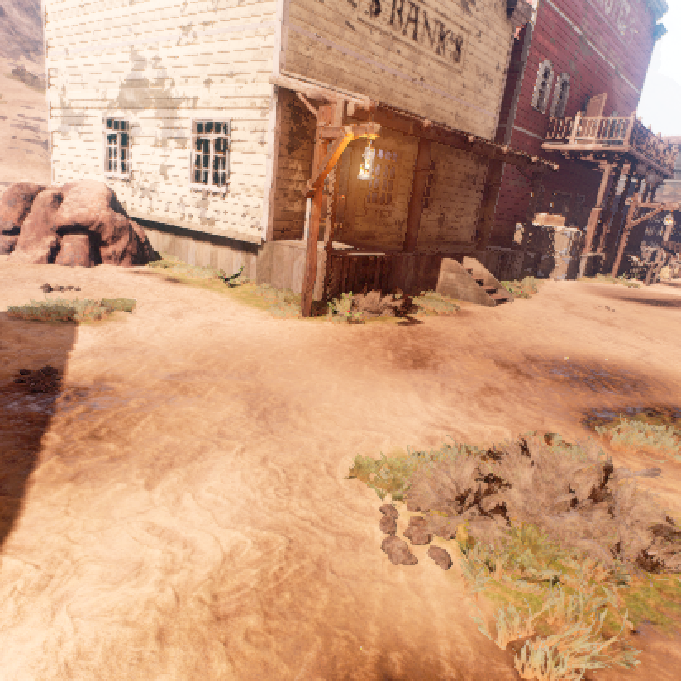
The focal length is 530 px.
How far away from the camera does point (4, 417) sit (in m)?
4.47

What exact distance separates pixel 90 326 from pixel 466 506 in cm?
587

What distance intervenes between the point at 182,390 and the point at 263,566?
9.69 feet

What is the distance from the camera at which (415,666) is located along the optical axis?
2445 mm

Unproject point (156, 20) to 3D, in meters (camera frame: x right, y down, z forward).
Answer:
(-4.33, -7.42, 12.82)

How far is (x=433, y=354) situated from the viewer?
8.12 m

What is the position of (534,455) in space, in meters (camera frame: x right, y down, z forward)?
(1.49, 0.90, 4.06)

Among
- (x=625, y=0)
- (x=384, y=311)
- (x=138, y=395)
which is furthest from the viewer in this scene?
(x=625, y=0)

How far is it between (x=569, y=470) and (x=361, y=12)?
37.5ft

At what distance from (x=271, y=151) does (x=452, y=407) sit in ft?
24.0

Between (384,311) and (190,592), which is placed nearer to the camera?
(190,592)

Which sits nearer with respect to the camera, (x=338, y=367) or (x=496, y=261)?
(x=338, y=367)

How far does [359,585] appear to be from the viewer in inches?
115

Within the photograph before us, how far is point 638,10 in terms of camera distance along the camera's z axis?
26.6 metres

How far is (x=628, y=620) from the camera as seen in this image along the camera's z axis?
292 cm

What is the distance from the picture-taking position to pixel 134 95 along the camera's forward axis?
13.7 m

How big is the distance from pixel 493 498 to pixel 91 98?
1595cm

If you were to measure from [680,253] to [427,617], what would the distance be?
3105cm

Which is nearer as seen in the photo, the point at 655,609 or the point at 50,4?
the point at 655,609

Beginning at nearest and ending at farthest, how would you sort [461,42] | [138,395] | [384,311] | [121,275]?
[138,395]
[384,311]
[121,275]
[461,42]

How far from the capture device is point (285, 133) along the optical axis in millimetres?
11171

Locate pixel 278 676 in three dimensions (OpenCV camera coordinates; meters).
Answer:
(-0.28, 1.53, 2.29)

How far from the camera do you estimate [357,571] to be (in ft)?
10.0
